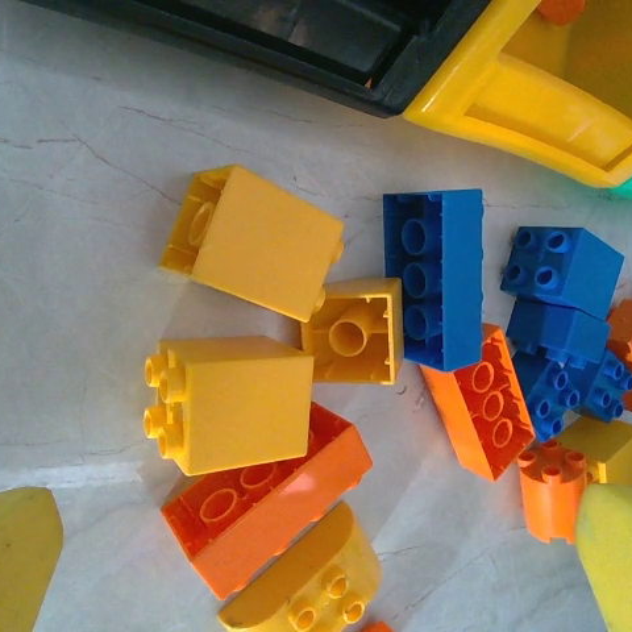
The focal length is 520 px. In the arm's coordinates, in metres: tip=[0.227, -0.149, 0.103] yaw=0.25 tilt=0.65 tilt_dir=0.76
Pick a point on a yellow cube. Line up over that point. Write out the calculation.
Yellow cube: pixel (248, 240)
Going straight down, the gripper lands at: (202, 424)
Error right in the picture ≈ 0.014 m
Error up in the picture ≈ 0.048 m
Picture right, in the arm's axes = (cos(yaw), sin(yaw)) = (cos(0.25), sin(0.25)) = (0.969, 0.247)
Picture up, in the arm's axes = (-sin(yaw), cos(yaw)) = (-0.247, 0.969)
Move = error right × picture right + error up × picture up = 0.014 × (0.969, 0.247) + 0.048 × (-0.247, 0.969) = (0.002, 0.050) m
Target = tip + move = (0.227, -0.149) + (0.002, 0.050) = (0.229, -0.099) m
Length of the move = √(0.002² + 0.050²) = 0.050 m
Lined up already (within 0.02 m)? 0.050 ≥ 0.02, so no
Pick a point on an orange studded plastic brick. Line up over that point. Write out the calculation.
Orange studded plastic brick: pixel (236, 519)
Going straight down, the gripper lands at: (202, 424)
Error right in the picture ≈ 0.013 m
Error up in the picture ≈ -0.036 m
Picture right, in the arm's axes = (cos(yaw), sin(yaw)) = (cos(0.25), sin(0.25)) = (0.969, 0.247)
Picture up, in the arm's axes = (-sin(yaw), cos(yaw)) = (-0.247, 0.969)
Move = error right × picture right + error up × picture up = 0.013 × (0.969, 0.247) + (-0.036) × (-0.247, 0.969) = (0.021, -0.032) m
Target = tip + move = (0.227, -0.149) + (0.021, -0.032) = (0.248, -0.181) m
Length of the move = √(0.021² + (-0.032)²) = 0.038 m
Lined up already (within 0.02 m)? 0.038 ≥ 0.02, so no
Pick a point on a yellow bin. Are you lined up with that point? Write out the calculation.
Yellow bin: pixel (590, 98)
Going straight down, the gripper lands at: (202, 424)
Error right in the picture ≈ 0.136 m
Error up in the picture ≈ 0.096 m
Picture right, in the arm's axes = (cos(yaw), sin(yaw)) = (cos(0.25), sin(0.25)) = (0.969, 0.247)
Picture up, in the arm's axes = (-sin(yaw), cos(yaw)) = (-0.247, 0.969)
Move = error right × picture right + error up × picture up = 0.136 × (0.969, 0.247) + 0.096 × (-0.247, 0.969) = (0.108, 0.127) m
Target = tip + move = (0.227, -0.149) + (0.108, 0.127) = (0.335, -0.022) m
Length of the move = √(0.108² + 0.127²) = 0.167 m
Lined up (within 0.02 m)? 0.167 ≥ 0.02, so no
